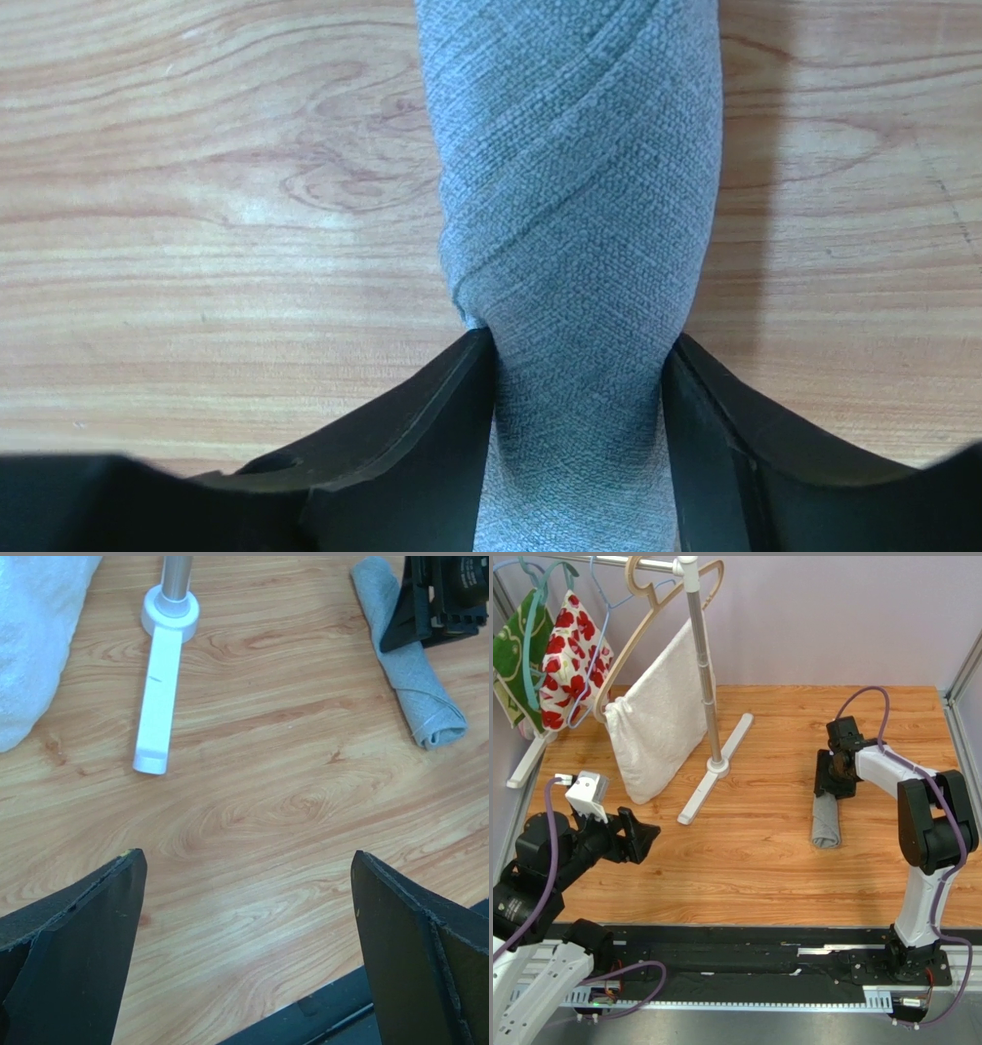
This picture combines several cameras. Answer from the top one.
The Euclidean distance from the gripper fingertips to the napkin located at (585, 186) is 5 cm.
